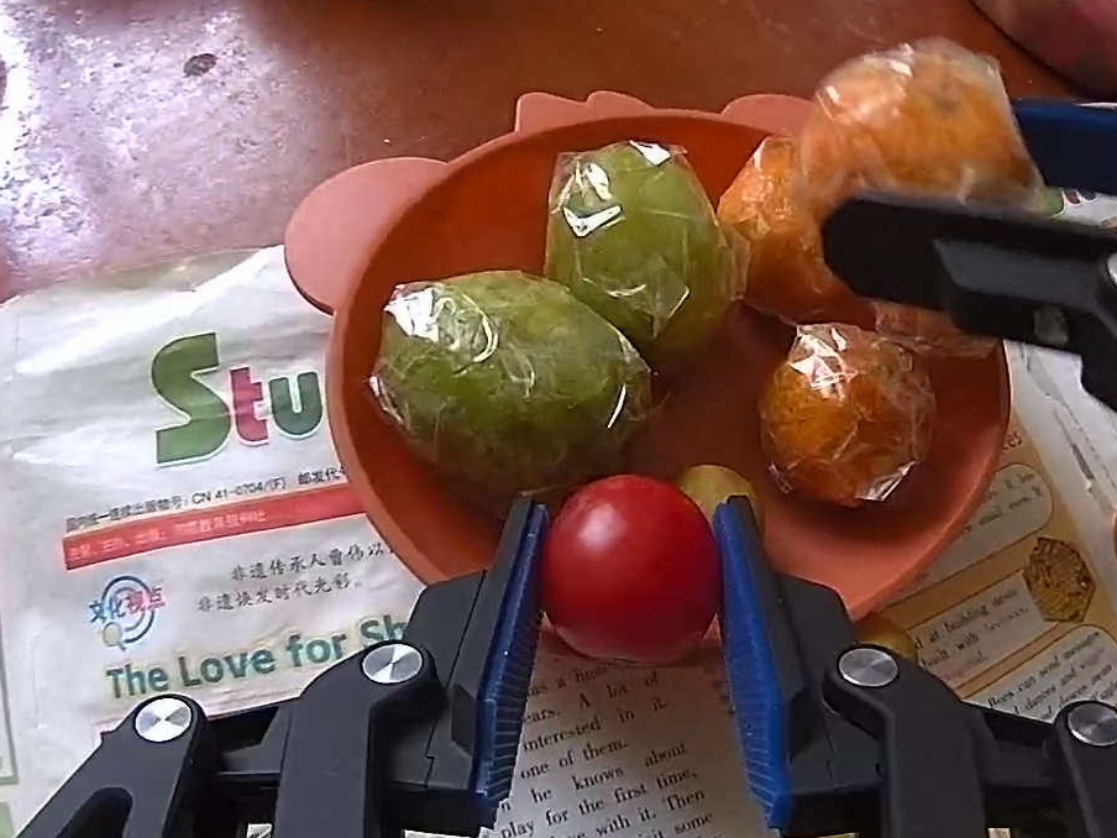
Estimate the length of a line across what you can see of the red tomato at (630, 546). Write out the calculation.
Real size ≈ 2.9 cm
Edge pixels: (630, 474), (630, 663)
Apparent size = 663 - 474 = 189 px
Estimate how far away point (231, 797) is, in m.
0.062
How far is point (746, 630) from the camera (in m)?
0.089
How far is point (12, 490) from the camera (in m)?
0.130
